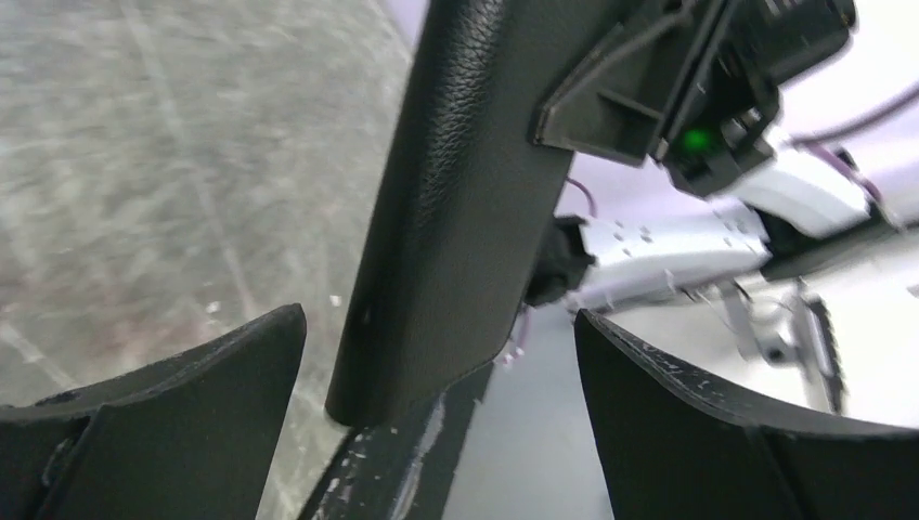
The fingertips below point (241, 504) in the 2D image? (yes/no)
no
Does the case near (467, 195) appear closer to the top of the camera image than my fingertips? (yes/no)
yes
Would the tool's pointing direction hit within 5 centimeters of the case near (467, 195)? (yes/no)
yes
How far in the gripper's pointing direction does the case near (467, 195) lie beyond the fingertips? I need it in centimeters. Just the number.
2.9
